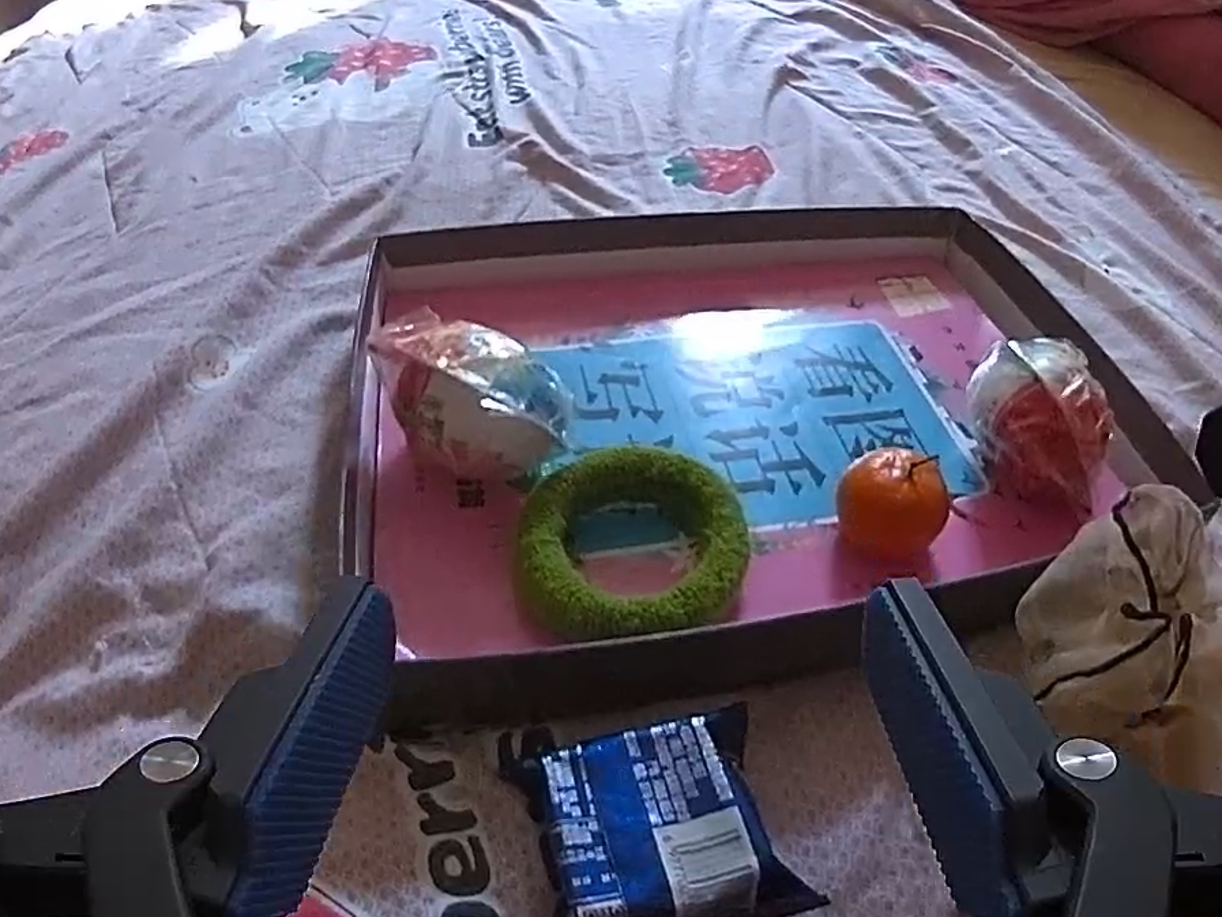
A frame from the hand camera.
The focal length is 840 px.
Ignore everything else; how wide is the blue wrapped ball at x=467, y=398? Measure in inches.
2.1 in
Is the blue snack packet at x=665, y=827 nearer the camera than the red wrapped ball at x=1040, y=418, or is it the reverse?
the blue snack packet
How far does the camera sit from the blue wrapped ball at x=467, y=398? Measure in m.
0.265 m
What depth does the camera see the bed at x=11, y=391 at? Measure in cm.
30.5 cm
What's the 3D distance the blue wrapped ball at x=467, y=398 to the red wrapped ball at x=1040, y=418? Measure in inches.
7.7 in
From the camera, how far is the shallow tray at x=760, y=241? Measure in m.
0.413 m
